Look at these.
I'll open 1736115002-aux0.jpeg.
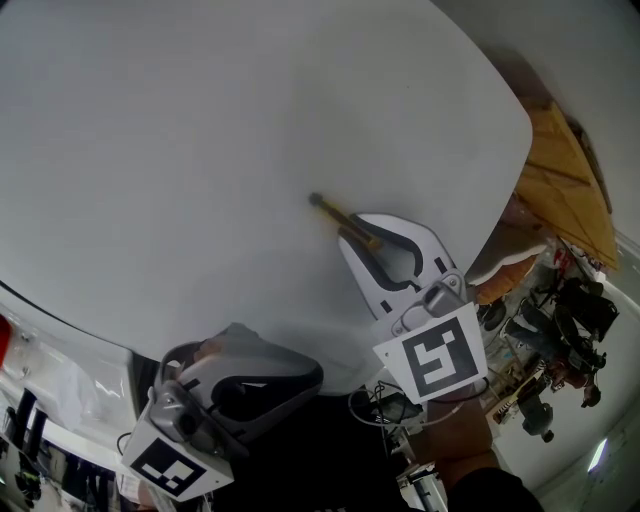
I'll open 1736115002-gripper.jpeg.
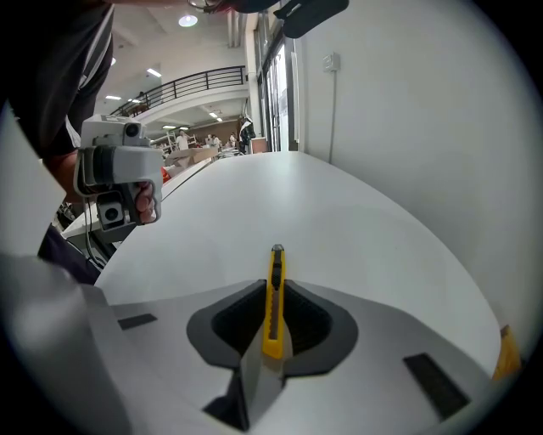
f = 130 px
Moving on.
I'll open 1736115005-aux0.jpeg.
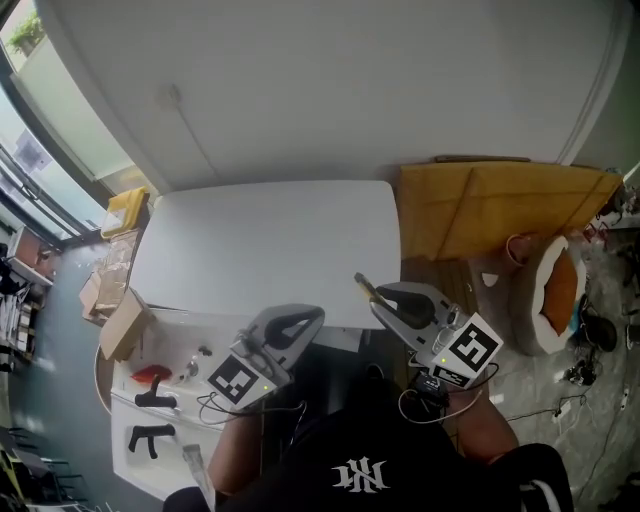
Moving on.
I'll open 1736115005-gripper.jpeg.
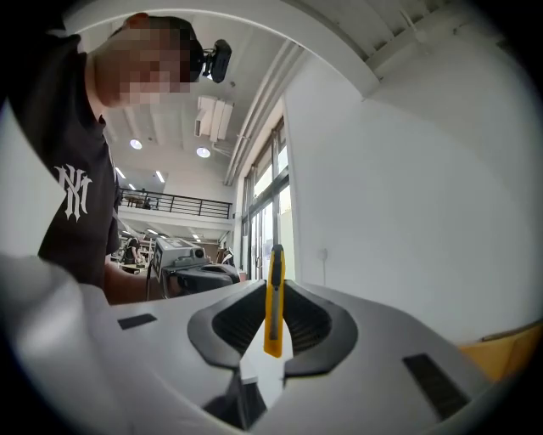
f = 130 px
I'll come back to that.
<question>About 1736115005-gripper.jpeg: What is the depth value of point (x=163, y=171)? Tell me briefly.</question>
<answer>About 16.6 feet.</answer>
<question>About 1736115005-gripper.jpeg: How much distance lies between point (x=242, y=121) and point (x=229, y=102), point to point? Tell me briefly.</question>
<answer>Close to 3.1 feet.</answer>
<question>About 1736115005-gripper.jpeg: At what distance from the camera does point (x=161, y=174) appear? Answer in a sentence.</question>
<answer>I'd say 18.6 feet.</answer>
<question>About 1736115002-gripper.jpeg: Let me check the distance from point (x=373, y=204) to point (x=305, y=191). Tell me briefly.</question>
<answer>Roughly 0.5 feet in a straight line.</answer>
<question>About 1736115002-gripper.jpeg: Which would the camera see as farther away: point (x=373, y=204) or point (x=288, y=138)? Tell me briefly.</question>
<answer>point (x=288, y=138)</answer>
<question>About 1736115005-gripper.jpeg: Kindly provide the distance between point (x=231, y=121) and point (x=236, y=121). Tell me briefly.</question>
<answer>About 0.6 feet.</answer>
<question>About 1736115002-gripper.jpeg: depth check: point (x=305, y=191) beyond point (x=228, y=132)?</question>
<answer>No</answer>
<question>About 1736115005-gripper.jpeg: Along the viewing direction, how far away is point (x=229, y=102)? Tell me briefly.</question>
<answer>Roughly 10.3 feet.</answer>
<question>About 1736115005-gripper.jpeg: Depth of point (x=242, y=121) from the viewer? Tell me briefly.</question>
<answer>Approximately 13.3 feet.</answer>
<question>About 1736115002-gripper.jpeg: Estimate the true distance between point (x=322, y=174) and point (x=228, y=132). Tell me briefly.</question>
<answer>approx 18.8 feet</answer>
